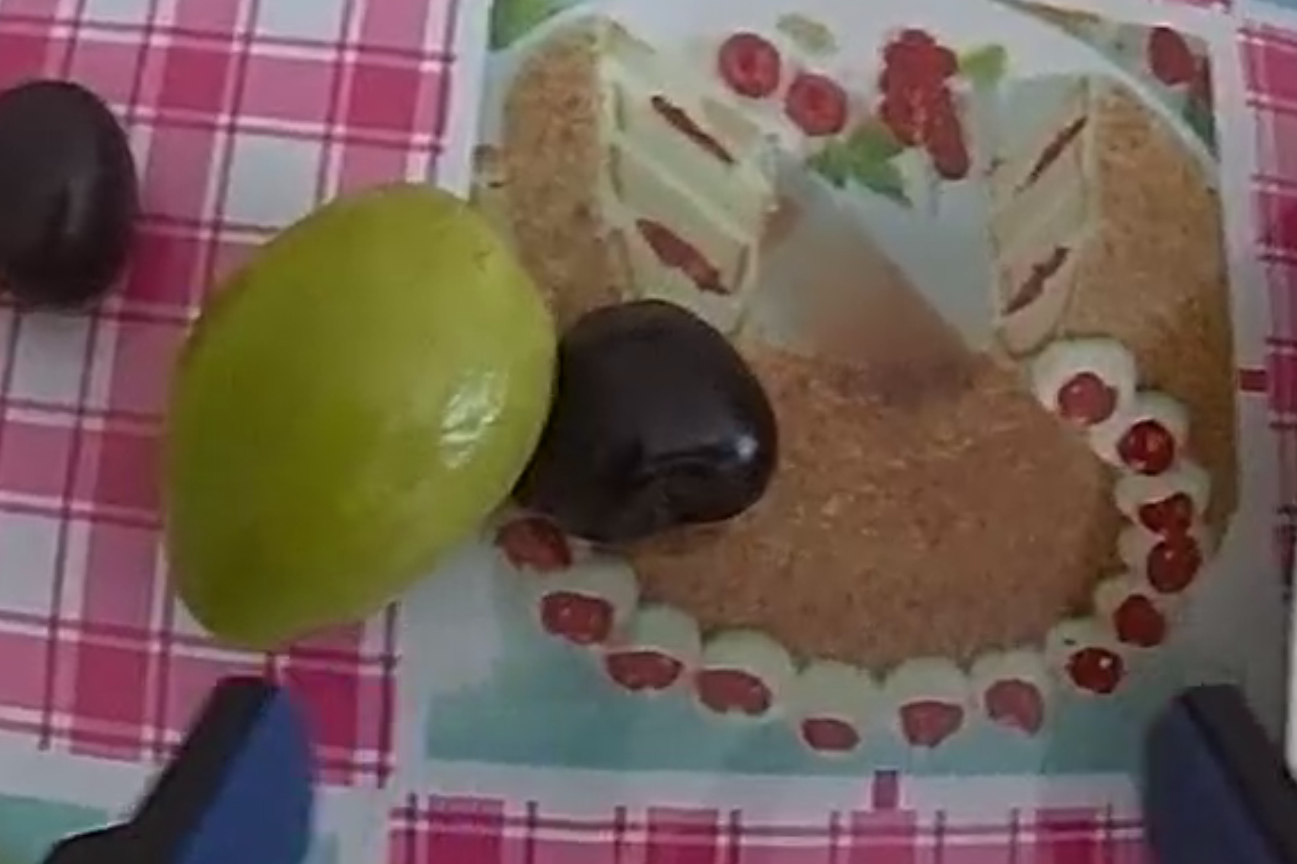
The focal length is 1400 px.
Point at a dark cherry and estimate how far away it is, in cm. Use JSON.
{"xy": [650, 422], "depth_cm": 15.4}
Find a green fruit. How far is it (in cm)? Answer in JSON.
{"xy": [347, 409], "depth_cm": 13.5}
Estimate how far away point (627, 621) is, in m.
0.17
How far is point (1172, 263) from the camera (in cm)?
19.9
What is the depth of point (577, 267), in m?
0.18
